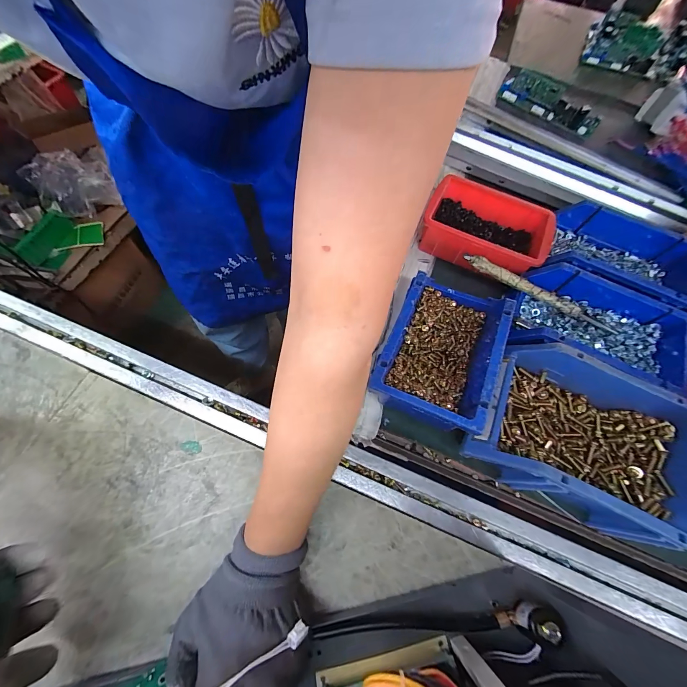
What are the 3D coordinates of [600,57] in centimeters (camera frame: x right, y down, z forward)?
(63.7, -71.0, 74.6)

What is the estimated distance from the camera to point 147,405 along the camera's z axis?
13.19 inches

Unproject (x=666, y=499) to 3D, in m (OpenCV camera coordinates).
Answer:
(0.273, 0.132, 0.254)

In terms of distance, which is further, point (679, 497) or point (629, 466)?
point (629, 466)

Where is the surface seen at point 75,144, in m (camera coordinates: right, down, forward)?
(-0.802, -0.594, 0.899)

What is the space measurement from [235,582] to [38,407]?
29.1cm

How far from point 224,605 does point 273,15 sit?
0.39 m

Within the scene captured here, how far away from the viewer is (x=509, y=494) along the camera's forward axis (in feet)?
0.98

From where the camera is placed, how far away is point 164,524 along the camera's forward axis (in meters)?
0.29

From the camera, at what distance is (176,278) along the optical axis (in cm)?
60.5

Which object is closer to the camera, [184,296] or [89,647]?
[89,647]

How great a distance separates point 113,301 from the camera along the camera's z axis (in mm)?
1034

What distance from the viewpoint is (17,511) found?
0.29m

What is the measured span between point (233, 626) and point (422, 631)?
0.16 metres

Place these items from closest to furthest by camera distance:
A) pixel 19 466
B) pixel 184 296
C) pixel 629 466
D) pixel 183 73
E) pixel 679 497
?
pixel 183 73 → pixel 679 497 → pixel 629 466 → pixel 19 466 → pixel 184 296

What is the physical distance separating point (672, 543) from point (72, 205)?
130.1 centimetres

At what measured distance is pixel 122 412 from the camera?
33.2 centimetres

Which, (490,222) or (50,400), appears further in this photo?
(490,222)

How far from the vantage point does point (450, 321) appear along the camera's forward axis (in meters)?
0.34

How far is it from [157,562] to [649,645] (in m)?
0.36

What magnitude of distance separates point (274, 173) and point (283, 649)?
0.47 m

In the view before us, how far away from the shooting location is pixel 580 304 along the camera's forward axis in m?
0.34

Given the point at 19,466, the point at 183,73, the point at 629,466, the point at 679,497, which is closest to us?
the point at 183,73
